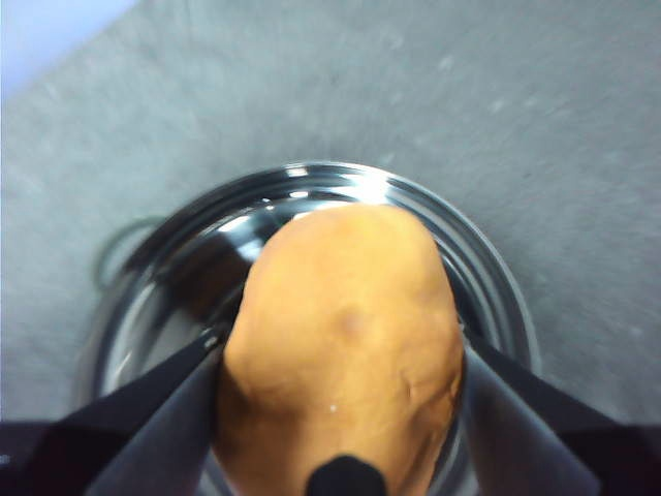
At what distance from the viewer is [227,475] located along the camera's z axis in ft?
0.353

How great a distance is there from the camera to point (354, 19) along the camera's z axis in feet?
1.867

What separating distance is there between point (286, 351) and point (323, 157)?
0.392m

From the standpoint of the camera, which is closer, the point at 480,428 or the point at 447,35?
the point at 480,428

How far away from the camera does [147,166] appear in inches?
19.74

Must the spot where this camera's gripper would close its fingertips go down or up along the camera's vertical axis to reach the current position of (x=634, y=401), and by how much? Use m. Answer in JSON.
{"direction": "down", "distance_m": 0.084}

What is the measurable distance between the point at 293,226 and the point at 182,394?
0.157 feet

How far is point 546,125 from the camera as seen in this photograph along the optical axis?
0.450 meters

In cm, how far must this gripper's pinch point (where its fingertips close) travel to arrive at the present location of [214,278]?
20.2

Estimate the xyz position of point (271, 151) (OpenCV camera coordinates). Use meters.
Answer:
(-0.071, -0.100, 0.487)

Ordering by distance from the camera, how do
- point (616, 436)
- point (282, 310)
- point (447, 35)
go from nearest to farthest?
point (616, 436) → point (282, 310) → point (447, 35)

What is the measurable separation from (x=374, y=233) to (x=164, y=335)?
240mm

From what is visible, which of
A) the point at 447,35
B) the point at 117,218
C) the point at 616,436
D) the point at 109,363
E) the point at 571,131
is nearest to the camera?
the point at 616,436

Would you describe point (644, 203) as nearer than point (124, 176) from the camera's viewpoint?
Yes

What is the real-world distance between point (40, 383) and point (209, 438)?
373mm

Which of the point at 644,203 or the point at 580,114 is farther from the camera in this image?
the point at 580,114

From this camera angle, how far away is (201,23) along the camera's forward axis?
24.02 inches

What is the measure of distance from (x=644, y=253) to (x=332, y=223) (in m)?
0.365

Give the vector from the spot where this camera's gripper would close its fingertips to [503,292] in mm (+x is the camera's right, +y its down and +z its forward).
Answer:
(86, -2, 109)

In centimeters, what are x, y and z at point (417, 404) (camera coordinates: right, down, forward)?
(1.6, 3.3, 9.7)

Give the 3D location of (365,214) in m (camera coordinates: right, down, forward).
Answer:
(0.007, -0.008, 0.116)

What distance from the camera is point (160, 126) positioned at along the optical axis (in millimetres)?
529

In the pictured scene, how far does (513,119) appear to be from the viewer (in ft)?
1.508

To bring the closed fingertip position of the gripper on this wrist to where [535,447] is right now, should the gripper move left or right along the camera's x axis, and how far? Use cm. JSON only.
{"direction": "right", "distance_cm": 3.6}

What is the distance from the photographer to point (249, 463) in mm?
101

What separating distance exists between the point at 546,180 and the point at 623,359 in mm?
164

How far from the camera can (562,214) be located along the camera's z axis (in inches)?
15.97
